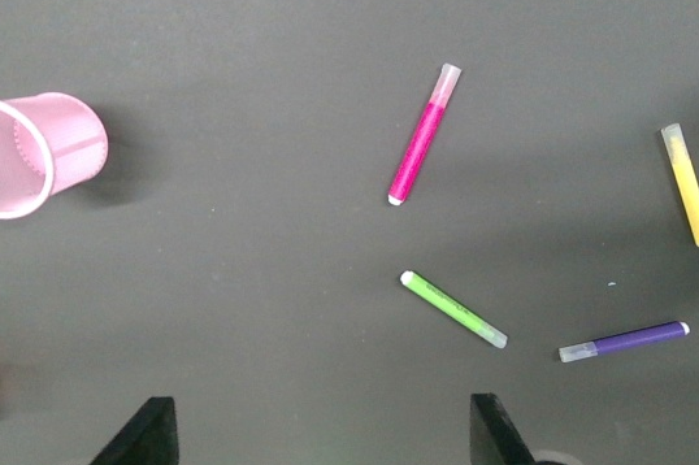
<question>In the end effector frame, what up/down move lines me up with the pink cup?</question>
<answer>up 113 mm</answer>
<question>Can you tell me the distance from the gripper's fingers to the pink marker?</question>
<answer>333 mm</answer>
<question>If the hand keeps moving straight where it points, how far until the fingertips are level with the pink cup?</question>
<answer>303 mm</answer>
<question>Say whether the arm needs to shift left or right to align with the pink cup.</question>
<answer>left</answer>
